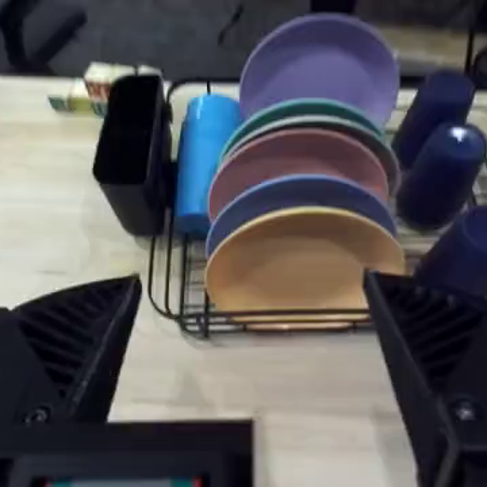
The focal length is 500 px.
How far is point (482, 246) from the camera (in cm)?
41.6
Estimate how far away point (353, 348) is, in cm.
49.8
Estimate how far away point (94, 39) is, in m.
2.146
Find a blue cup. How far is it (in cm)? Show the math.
Pixel: (214, 115)
Edges: (179, 229), (220, 95)
Size in the image = √((220 − 179)² + (229 − 95)²) = 140 px
Real size ≈ 16.1 cm
Depth = focal length × real size / size in the image = 500 × 16.1 / 140 = 57.5 cm
